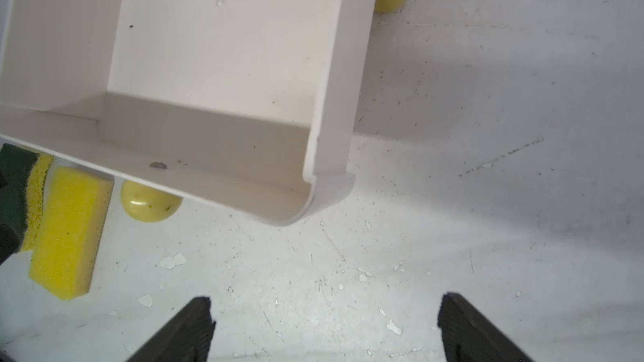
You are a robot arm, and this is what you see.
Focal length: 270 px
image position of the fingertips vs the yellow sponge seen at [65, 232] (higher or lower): lower
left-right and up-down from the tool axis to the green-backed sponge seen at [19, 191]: 36 centimetres left and 9 centimetres down
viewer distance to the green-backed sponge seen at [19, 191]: 32 centimetres
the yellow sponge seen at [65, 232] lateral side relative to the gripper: left
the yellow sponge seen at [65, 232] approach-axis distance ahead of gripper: 15 centimetres
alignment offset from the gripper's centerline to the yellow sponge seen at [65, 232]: 27 centimetres left and 11 centimetres down
